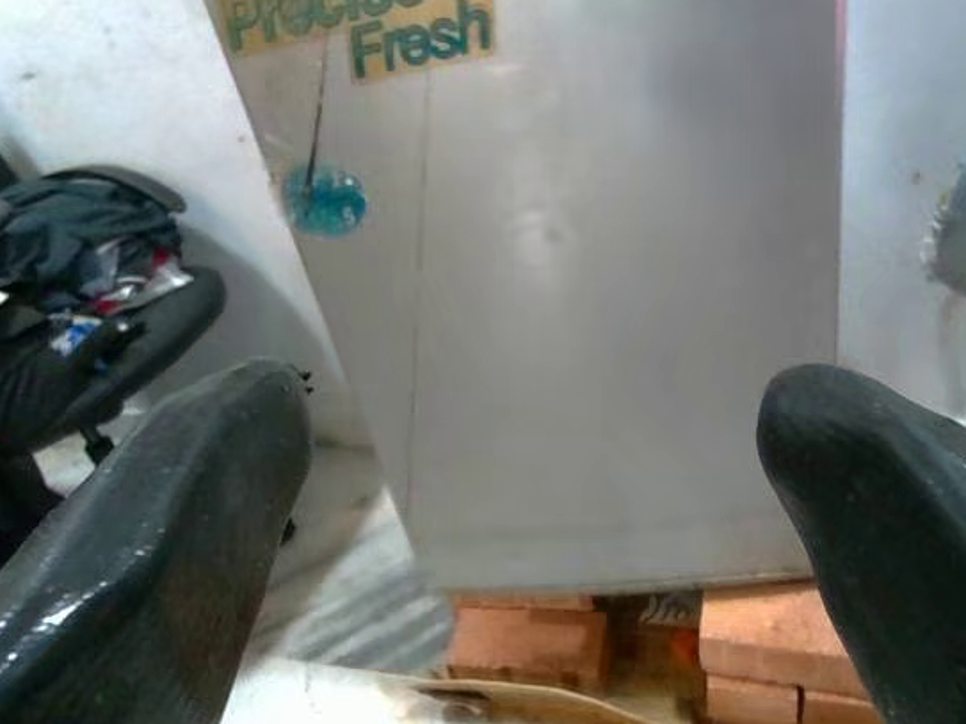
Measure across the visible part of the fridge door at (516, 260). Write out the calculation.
Actual size ≈ 47.5 cm
Opposite edges: (303, 260), (840, 260)
Apparent size = 840 - 303 = 537 px
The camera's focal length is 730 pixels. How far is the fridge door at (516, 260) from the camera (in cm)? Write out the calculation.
Distance = focal length * actual size / apparent size = 730 * 47.5 / 537 = 64.6 cm
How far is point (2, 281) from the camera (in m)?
1.030
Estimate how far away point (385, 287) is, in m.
0.694
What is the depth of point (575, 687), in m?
0.930
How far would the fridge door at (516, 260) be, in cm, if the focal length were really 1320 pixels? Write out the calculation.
Distance = focal length * actual size / apparent size = 1320 * 47.5 / 537 = 116.8 cm
